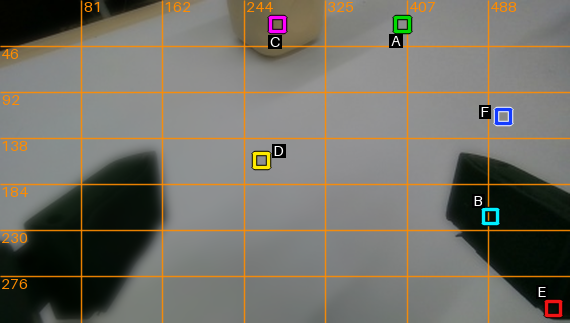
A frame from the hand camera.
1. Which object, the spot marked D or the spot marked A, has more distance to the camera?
the spot marked A
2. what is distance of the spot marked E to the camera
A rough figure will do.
6 cm
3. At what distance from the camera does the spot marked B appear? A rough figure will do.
8 cm
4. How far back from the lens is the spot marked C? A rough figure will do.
27 cm
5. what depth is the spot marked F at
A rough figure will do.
24 cm
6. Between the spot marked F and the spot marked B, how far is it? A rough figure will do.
21 cm
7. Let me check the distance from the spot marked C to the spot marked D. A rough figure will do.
14 cm
